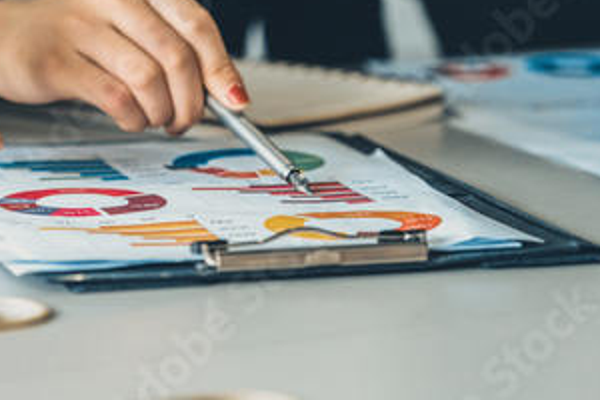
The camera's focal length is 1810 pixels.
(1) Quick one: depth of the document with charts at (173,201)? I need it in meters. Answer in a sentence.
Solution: The range from the camera to the document with charts at (173,201) is 0.775 m.
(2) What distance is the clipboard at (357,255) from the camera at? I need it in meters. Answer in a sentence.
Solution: Relative to the camera, the clipboard at (357,255) sits at a depth of 0.695 m.
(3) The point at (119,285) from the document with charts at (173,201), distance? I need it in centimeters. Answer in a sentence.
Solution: The actual distance between the point at (119,285) and the document with charts at (173,201) is close to 10.5 cm.
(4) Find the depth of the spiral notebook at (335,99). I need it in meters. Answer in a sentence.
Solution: From the lens, the spiral notebook at (335,99) is about 1.040 m away.
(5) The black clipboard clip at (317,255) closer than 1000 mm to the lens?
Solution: yes
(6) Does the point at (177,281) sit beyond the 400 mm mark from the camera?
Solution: yes
